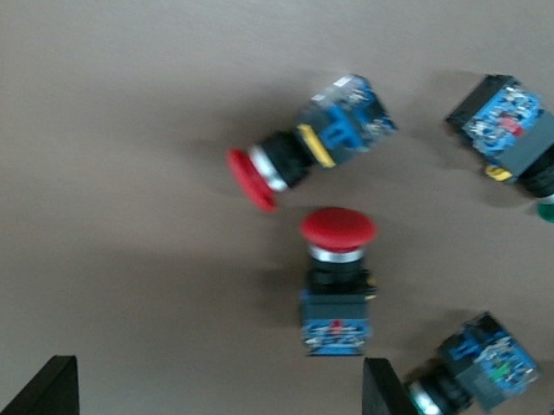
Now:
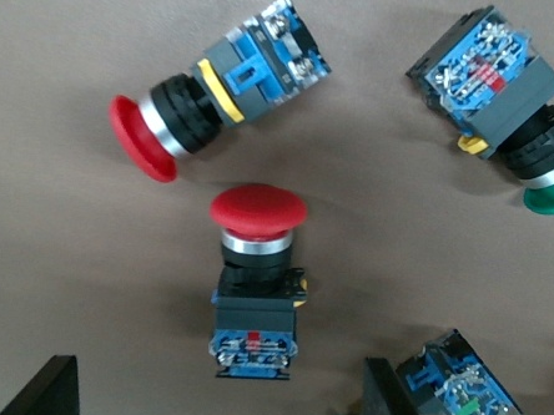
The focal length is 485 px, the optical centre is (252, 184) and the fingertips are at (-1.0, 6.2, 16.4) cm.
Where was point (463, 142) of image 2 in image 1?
[490, 171]
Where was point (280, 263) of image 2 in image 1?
[356, 268]
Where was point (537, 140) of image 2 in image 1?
[547, 170]
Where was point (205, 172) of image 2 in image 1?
[294, 198]
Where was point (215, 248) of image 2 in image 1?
[301, 253]
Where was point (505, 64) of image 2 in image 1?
[523, 117]
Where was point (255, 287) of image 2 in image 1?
[338, 286]
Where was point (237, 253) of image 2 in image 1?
[323, 262]
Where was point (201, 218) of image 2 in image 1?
[289, 234]
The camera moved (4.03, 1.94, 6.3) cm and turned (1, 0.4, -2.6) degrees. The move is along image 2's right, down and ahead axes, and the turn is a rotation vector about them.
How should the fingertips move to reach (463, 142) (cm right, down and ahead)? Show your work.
Same point in image 1: (490, 171)
Lens distortion: small
With the camera's turn undone = (490, 171) rotated by (-1, -0.4, 2.6) degrees = (486, 190)
Disparity in y = 190 - 142 = 48 px
Pixels from centre = 190 - 184 = 6 px
Depth = (focal length * move down - pixels from centre * move ahead) / disparity = (485 * 1.94 - 6 * 6.3) / 48 = (940.9 - 37.8) / 48 = 903.1 / 48 = 18.8 cm
Right of the camera = (x - centre x) * depth / focal length = (463 - 252) * 18.8 / 485 = 8.2 cm
Down from the camera = (y - centre y) * depth / focal length = (142 - 184) * 18.8 / 485 = -1.6 cm
From the fingertips = (right, down, depth) - fingertips = (8.2, -1.6, 18.8) - (-1.0, 6.2, 16.4) = (9.2, -7.8, 2.4) cm
Between the fingers? no
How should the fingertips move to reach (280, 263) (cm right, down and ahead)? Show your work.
Same point in image 1: (356, 268)
Lens distortion: small
With the camera's turn undone = (356, 268) rotated by (-1, -0.4, 2.6) degrees = (349, 281)
Disparity in x = 349 - 280 = 69 px
Pixels from centre = 349 - 252 = 97 px
Depth = (focal length * move right - pixels from centre * move ahead) / disparity = (485 * 4.03 - 97 * 6.3) / 69 = (1954.55 - 611.1) / 69 = 1343.45 / 69 = 19.5 cm
Right of the camera = (x - centre x) * depth / focal length = (280 - 252) * 19.5 / 485 = 1.1 cm
Down from the camera = (y - centre y) * depth / focal length = (263 - 184) * 19.5 / 485 = 3.2 cm
From the fingertips = (right, down, depth) - fingertips = (1.1, 3.2, 19.5) - (-1.0, 6.2, 16.4) = (2.1, -3.0, 3.1) cm
Between the fingers? no
